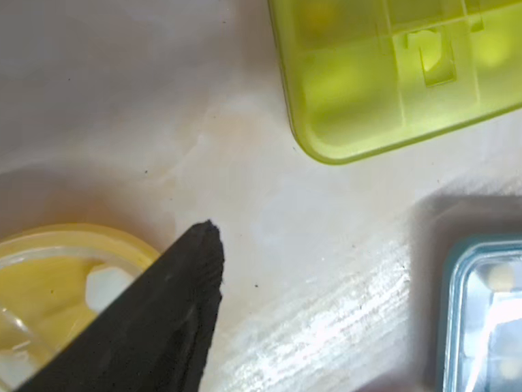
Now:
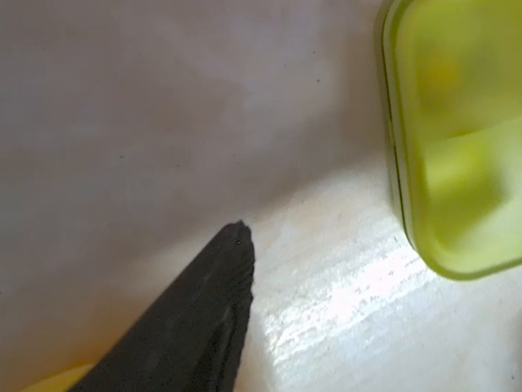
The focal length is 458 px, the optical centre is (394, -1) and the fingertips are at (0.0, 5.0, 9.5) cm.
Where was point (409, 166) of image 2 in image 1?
[291, 81]
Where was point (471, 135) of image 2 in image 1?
[332, 51]
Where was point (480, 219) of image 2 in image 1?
[348, 118]
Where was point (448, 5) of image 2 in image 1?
out of view
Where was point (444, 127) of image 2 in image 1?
[314, 47]
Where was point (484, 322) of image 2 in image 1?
[360, 204]
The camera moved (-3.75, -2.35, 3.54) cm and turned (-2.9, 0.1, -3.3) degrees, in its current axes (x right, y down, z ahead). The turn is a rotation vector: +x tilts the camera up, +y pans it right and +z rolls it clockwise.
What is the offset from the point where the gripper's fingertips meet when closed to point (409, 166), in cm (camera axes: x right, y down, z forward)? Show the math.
Same point in image 1: (291, 81)
Lens distortion: small
Corrected for the turn = (291, 81) rotated by (2.9, -0.1, 3.3) degrees = (287, 51)
Shift in x = 287 − 409 = -122 px
Pixels from centre = 287 − 394 = -107 px
Depth = (focal length × move right − pixels from centre × move ahead) ÷ shift = (458 × (-3.75) − (-107) × 3.54) ÷ (-122) = (-1717.5 − (-378.78)) ÷ (-122) = -1338.72 ÷ (-122) = 11.0 cm
Right of the camera ≈ 0.4 cm
Down from the camera ≈ 3.8 cm
Offset = (right, down, depth) − fingertips = (0.4, 3.8, 11.0) − (0.0, 5.0, 9.5) = (0.4, -1.2, 1.5) cm
Between the fingers? no
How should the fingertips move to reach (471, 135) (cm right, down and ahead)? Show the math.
Same point in image 1: (332, 51)
Lens distortion: small
Corrected for the turn = (332, 51) rotated by (2.9, -0.1, 3.3) degrees = (329, 24)
Shift in x = 329 − 471 = -142 px
Pixels from centre = 329 − 394 = -65 px
Depth = (focal length × move right − pixels from centre × move ahead) ÷ shift = (458 × (-3.75) − (-65) × 3.54) ÷ (-142) = (-1717.5 − (-230.1)) ÷ (-142) = -1487.4 ÷ (-142) = 10.5 cm
Right of the camera ≈ 1.8 cm
Down from the camera ≈ 2.9 cm
Offset = (right, down, depth) − fingertips = (1.8, 2.9, 10.5) − (0.0, 5.0, 9.5) = (1.8, -2.1, 1.0) cm
Between the fingers? no
